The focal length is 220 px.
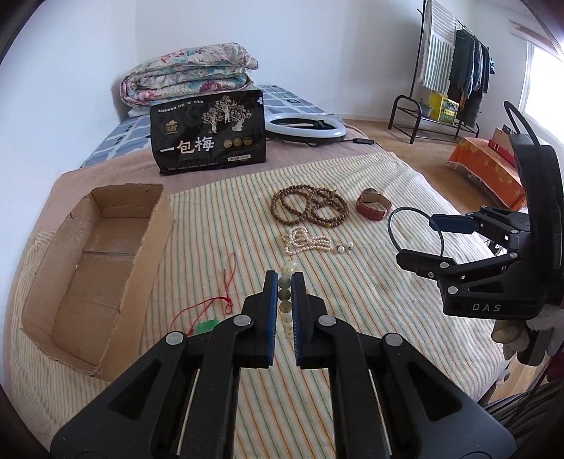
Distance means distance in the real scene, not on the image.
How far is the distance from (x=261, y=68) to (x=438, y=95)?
5.458 feet

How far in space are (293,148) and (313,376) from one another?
1.537 feet

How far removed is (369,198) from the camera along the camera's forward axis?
35.5cm

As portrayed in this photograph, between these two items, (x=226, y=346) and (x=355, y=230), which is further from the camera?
(x=355, y=230)

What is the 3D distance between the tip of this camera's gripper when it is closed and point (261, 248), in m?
0.149

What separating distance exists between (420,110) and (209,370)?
199.7 cm

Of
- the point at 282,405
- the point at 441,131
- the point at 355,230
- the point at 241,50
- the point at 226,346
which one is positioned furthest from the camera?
the point at 441,131

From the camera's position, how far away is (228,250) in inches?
10.63

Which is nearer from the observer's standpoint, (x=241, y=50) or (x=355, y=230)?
(x=355, y=230)

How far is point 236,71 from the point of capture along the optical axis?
91.1 cm

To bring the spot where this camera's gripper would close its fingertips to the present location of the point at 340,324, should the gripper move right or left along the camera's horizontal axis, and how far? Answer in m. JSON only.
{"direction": "right", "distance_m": 0.022}

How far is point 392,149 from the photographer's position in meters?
1.398

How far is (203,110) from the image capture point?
0.364 m

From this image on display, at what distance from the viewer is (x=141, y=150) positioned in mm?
490

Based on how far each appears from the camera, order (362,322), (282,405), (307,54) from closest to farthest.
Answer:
(282,405) < (362,322) < (307,54)

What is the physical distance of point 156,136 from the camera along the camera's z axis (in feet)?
1.162

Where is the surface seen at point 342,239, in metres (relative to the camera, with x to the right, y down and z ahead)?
(0.083, 0.023, 0.296)

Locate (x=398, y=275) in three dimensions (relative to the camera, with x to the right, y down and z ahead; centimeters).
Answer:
(15.3, 6.9, 25.3)

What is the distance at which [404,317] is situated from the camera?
209 millimetres

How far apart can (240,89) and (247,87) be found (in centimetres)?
3.7

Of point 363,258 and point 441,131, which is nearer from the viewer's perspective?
point 363,258

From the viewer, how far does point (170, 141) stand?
368mm

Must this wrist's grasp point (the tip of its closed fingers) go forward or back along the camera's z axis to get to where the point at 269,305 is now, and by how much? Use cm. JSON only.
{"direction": "back", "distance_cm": 4.5}

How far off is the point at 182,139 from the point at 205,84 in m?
0.797

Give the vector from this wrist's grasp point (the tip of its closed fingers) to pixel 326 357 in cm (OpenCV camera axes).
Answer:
(1.5, 1.1, -6.8)

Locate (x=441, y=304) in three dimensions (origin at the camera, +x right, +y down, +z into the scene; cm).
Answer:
(20.8, 10.7, 21.5)

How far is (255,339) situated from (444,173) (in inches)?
66.87
